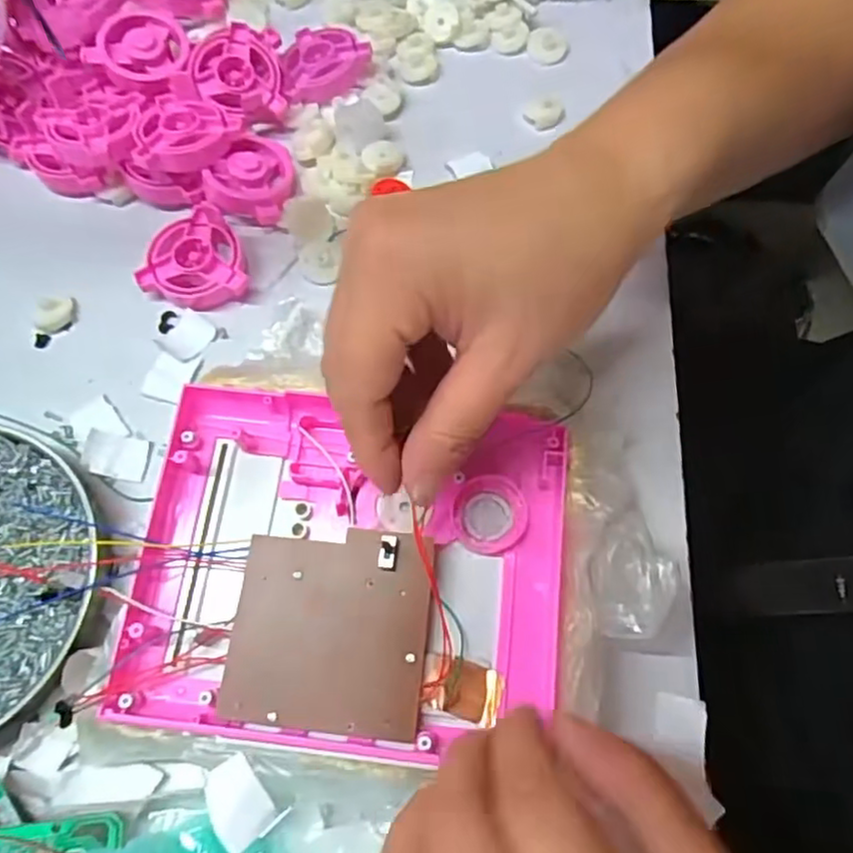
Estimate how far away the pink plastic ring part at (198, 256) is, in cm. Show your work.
Edges: (140, 289), (233, 230)
Physical size ≈ 5.7 cm
Size in pixels = sqrt((233 - 140)^2 + (289 - 230)^2) = 110 px
Focal length ≈ 660 px
Distance = focal length * physical size / size in pixels = 660 * 5.7 / 110 = 34.2 cm
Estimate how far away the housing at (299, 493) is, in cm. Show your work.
Edges: (134, 575), (561, 575)
Physical size ≈ 16.8 cm
Size in pixels = 561 - 134 = 427 px
Distance = focal length * physical size / size in pixels = 660 * 16.8 / 427 = 26.0 cm
